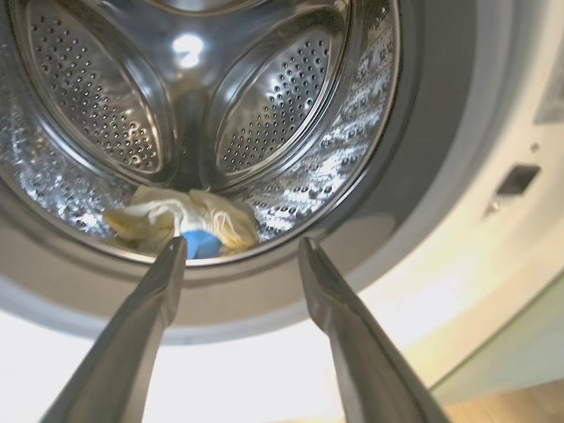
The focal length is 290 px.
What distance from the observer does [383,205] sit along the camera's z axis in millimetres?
203

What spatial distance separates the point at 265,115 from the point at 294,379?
0.360 metres

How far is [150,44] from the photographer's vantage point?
355 mm

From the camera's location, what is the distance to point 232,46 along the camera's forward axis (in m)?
0.381

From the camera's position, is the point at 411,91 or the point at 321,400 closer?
the point at 411,91

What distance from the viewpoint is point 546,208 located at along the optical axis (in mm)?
198

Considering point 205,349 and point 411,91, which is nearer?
point 411,91

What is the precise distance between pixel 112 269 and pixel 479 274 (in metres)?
0.292

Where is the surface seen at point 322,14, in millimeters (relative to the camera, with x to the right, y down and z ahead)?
(55, -264, 380)

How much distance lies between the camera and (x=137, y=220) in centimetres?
28.0

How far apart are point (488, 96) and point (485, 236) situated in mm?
111

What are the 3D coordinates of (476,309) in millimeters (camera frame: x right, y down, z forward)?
(159, 81, 252)

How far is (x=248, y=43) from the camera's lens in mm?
385

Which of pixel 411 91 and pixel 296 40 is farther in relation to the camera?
pixel 296 40

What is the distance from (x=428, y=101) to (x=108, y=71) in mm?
384

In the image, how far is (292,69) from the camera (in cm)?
42.0

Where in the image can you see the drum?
(104, 99)

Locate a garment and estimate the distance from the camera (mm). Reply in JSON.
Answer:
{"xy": [221, 224], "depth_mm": 301}

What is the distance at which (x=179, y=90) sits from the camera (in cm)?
40.2
